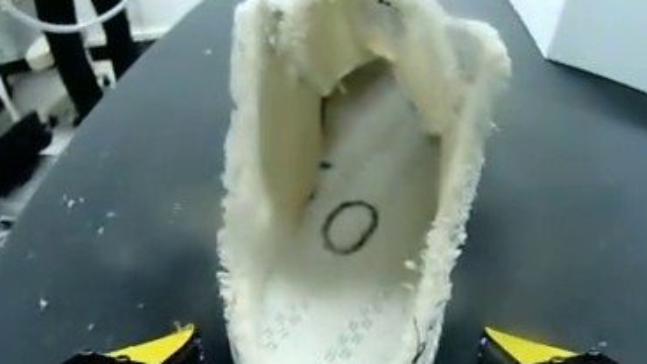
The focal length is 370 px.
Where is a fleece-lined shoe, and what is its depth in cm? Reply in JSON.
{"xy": [350, 174], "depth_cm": 18.9}
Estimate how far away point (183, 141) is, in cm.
21.9
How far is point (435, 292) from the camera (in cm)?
10.5
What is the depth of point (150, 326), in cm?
14.5
